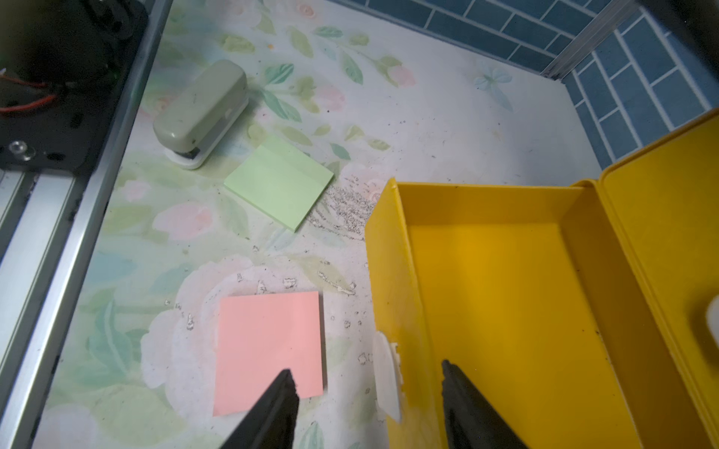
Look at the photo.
When the green note and the yellow plastic drawer are compared by distance to the camera, the closer is the yellow plastic drawer.
The green note is approximately 3.1in in width.
The real-world distance between the green note at pixel 281,181 and the yellow plastic drawer at pixel 533,284 is approximately 9.3in.
